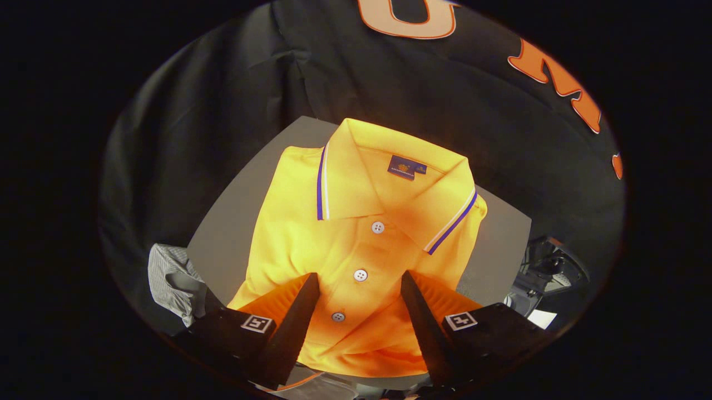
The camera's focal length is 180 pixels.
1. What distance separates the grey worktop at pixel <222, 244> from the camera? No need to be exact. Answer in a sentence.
It's about 9 inches away.
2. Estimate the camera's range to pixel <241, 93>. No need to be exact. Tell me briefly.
Somewhere near 16 inches.
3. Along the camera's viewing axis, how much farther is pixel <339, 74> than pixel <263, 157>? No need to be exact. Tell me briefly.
9 inches more distance.
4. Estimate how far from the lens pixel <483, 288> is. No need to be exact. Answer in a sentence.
That's 7 inches.
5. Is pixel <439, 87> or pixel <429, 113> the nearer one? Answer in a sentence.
It looks like pixel <439, 87> is nearer.
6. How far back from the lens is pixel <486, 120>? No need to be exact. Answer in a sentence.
I'd say 17 inches.
